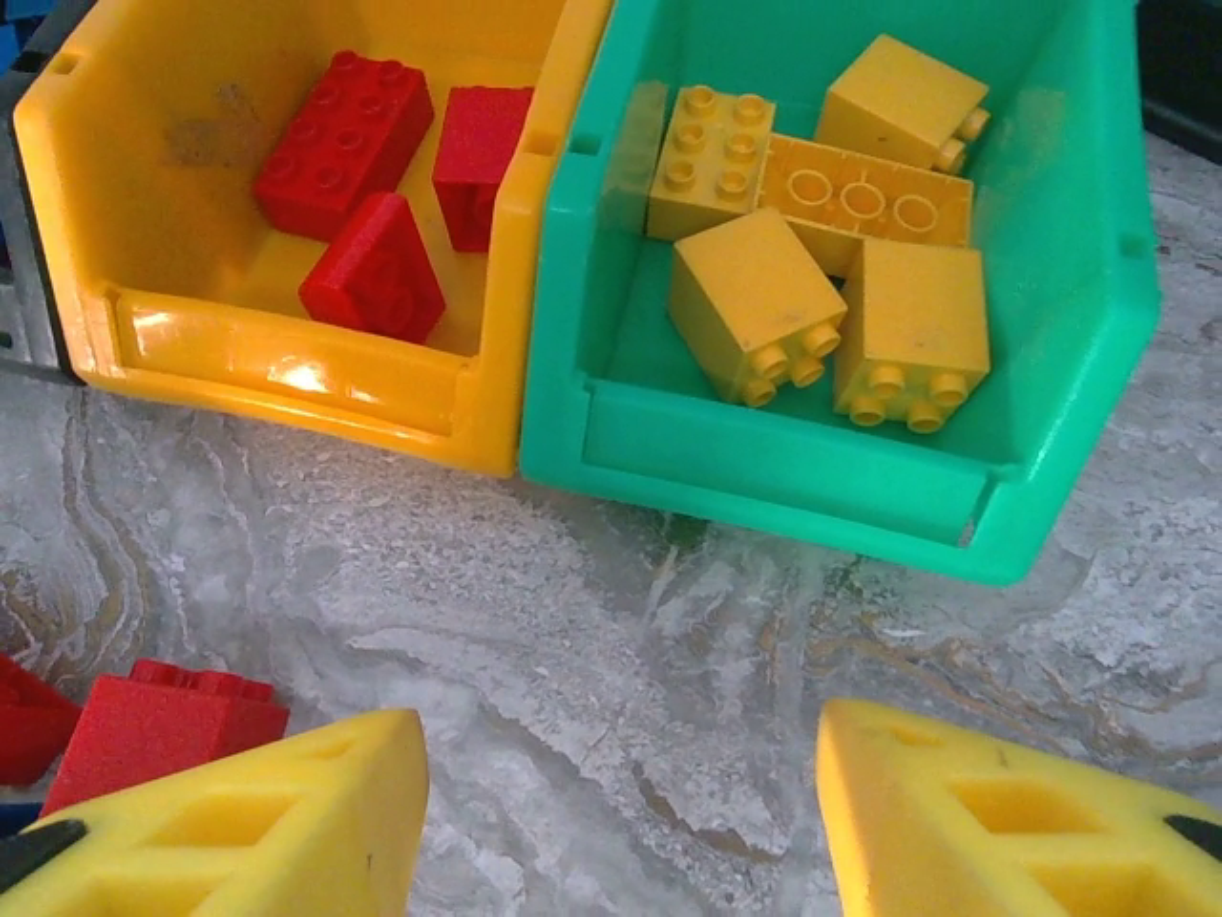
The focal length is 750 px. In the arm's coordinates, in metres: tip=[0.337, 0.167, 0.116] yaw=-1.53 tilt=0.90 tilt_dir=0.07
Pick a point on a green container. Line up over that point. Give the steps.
Green container: pixel (625, 421)
Spot straight below the gripper: (636, 781)
Offset right in the picture ≈ 0.000 m
Offset up in the picture ≈ 0.074 m
Picture right, in the arm's axes = (cos(yaw), sin(yaw)) = (cos(-1.53), sin(-1.53)) = (0.041, -0.999)
Picture up, in the arm's axes = (-sin(yaw), cos(yaw)) = (0.999, 0.041)
Move = offset right · picture right + offset up · picture up = 0.000 · (0.041, -0.999) + 0.074 · (0.999, 0.041) = (0.074, 0.003) m
Target = tip + move = (0.337, 0.167) + (0.074, 0.003) = (0.411, 0.170) m
Distance to move = √(0.074² + 0.003²) = 0.074 m
Lined up before the move (within 0.02 m)? 0.074 ≥ 0.02, so no
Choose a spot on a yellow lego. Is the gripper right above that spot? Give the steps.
Yellow lego: pixel (757, 314)
Spot straight below the gripper: (636, 781)
Offset right in the picture ≈ 0.034 m
Offset up in the picture ≈ 0.109 m
Picture right, in the arm's axes = (cos(yaw), sin(yaw)) = (cos(-1.53), sin(-1.53)) = (0.041, -0.999)
Picture up, in the arm's axes = (-sin(yaw), cos(yaw)) = (0.999, 0.041)
Move = offset right · picture right + offset up · picture up = 0.034 · (0.041, -0.999) + 0.109 · (0.999, 0.041) = (0.110, -0.029) m
Target = tip + move = (0.337, 0.167) + (0.110, -0.029) = (0.447, 0.138) m
Distance to move = √(0.110² + (-0.029)²) = 0.114 m
Lined up (within 0.02 m)? 0.114 ≥ 0.02, so no
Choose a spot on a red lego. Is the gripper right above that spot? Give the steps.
Red lego: pixel (350, 144)
Spot straight below the gripper: (636, 781)
Offset right in the picture ≈ -0.086 m
Offset up in the picture ≈ 0.185 m
Picture right, in the arm's axes = (cos(yaw), sin(yaw)) = (cos(-1.53), sin(-1.53)) = (0.041, -0.999)
Picture up, in the arm's axes = (-sin(yaw), cos(yaw)) = (0.999, 0.041)
Move = offset right · picture right + offset up · picture up = -0.086 · (0.041, -0.999) + 0.185 · (0.999, 0.041) = (0.181, 0.093) m
Target = tip + move = (0.337, 0.167) + (0.181, 0.093) = (0.518, 0.260) m
Distance to move = √(0.181² + 0.093²) = 0.203 m
Lined up (within 0.02 m)? 0.203 ≥ 0.02, so no
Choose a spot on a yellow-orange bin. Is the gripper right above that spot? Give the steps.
Yellow-orange bin: pixel (149, 123)
Spot straight below the gripper: (636, 781)
Offset right in the picture ≈ -0.120 m
Offset up in the picture ≈ 0.153 m
Picture right, in the arm's axes = (cos(yaw), sin(yaw)) = (cos(-1.53), sin(-1.53)) = (0.041, -0.999)
Picture up, in the arm's axes = (-sin(yaw), cos(yaw)) = (0.999, 0.041)
Move = offset right · picture right + offset up · picture up = -0.120 · (0.041, -0.999) + 0.153 · (0.999, 0.041) = (0.148, 0.126) m
Target = tip + move = (0.337, 0.167) + (0.148, 0.126) = (0.485, 0.293) m
Distance to move = √(0.148² + 0.126²) = 0.194 m
Lined up (within 0.02 m)? 0.194 ≥ 0.02, so no
